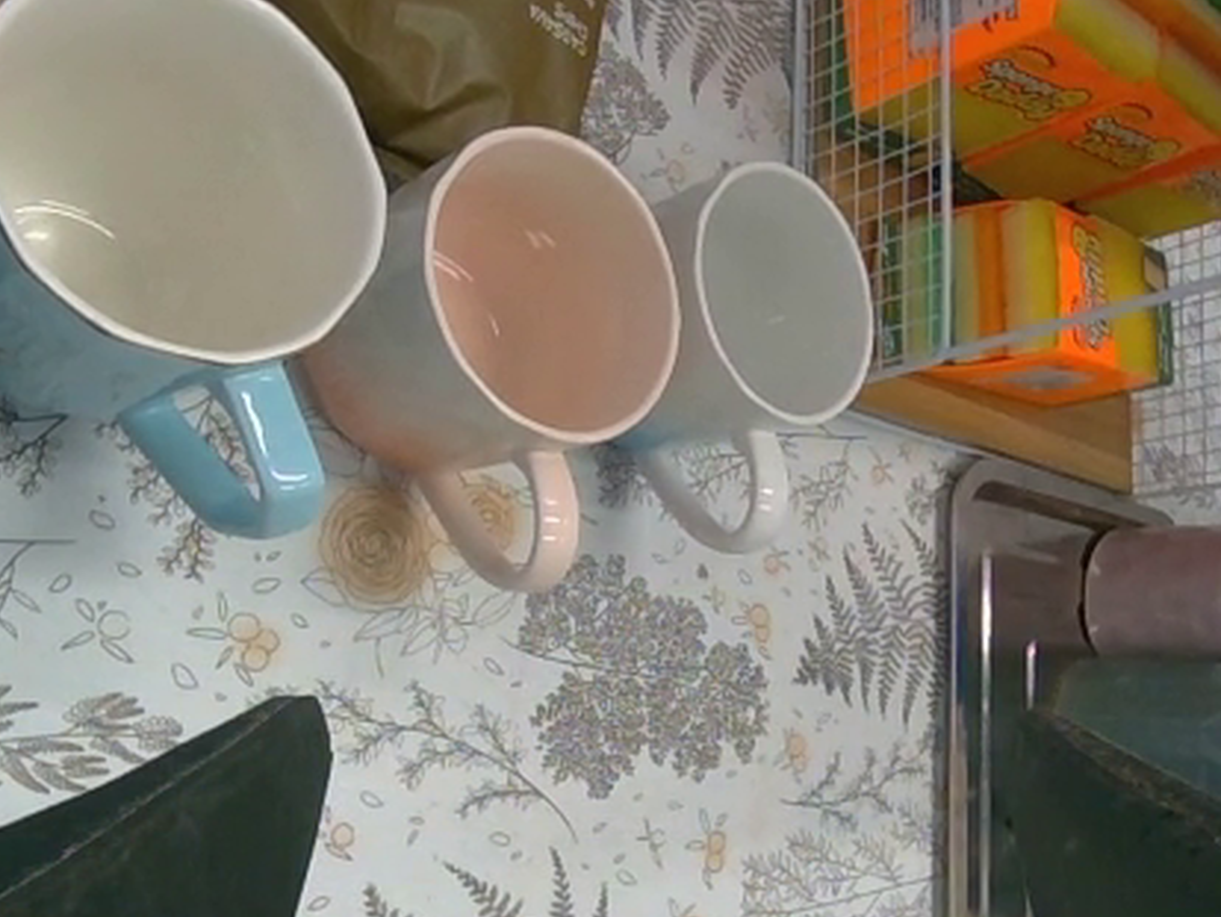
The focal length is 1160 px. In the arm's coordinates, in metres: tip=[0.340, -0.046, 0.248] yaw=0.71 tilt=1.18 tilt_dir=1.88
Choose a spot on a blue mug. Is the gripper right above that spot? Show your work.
Blue mug: at (154, 216)
Going straight down, the gripper lands at: (98, 742)
Gap right in the image ≈ -0.009 m (measured in the arm's xy plane; from this camera angle, the point appears right of the landing spot)
Gap up in the image ≈ 0.133 m
Image right, in the arm's axes = (cos(yaw), sin(yaw)) = (cos(0.71), sin(0.71)) = (0.758, 0.652)
Image up, in the arm's axes = (-sin(yaw), cos(yaw)) = (-0.652, 0.758)
Move = gap right × image right + gap up × image up = -0.009 × (0.758, 0.652) + 0.133 × (-0.652, 0.758) = (-0.094, 0.095) m
Goal = tip + move = (0.340, -0.046) + (-0.094, 0.095) = (0.246, 0.049) m
Length of the move = √((-0.094)² + 0.095²) = 0.134 m
Lined up (within 0.02 m)? 0.134 ≥ 0.02, so no
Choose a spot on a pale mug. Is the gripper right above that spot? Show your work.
Pale mug: at (508, 334)
Going straight down, the gripper lands at: (98, 742)
Gap right in the image ≈ 0.116 m
Gap up in the image ≈ 0.139 m
Image right, in the arm's axes = (cos(yaw), sin(yaw)) = (cos(0.71), sin(0.71)) = (0.758, 0.652)
Image up, in the arm's axes = (-sin(yaw), cos(yaw)) = (-0.652, 0.758)
Move = gap right × image right + gap up × image up = 0.116 × (0.758, 0.652) + 0.139 × (-0.652, 0.758) = (-0.003, 0.181) m
Goal = tip + move = (0.340, -0.046) + (-0.003, 0.181) = (0.337, 0.135) m
Length of the move = √((-0.003)² + 0.181²) = 0.181 m
Lined up (within 0.02 m)? 0.181 ≥ 0.02, so no
